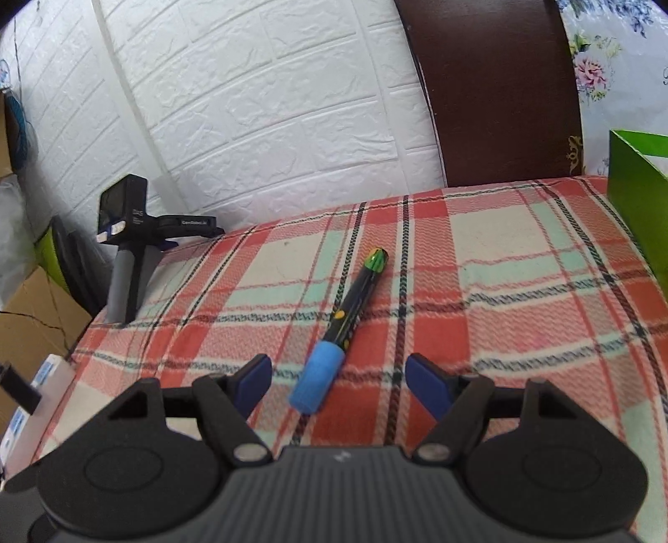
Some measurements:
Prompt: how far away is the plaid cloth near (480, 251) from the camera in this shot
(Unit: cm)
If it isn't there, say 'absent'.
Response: Somewhere near 21.2 cm.

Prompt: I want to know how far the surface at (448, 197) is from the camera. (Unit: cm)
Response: Close to 29.1 cm.

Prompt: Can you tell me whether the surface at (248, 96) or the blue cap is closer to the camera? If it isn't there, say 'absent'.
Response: I'd say the blue cap.

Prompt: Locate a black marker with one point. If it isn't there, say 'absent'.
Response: (355, 301)

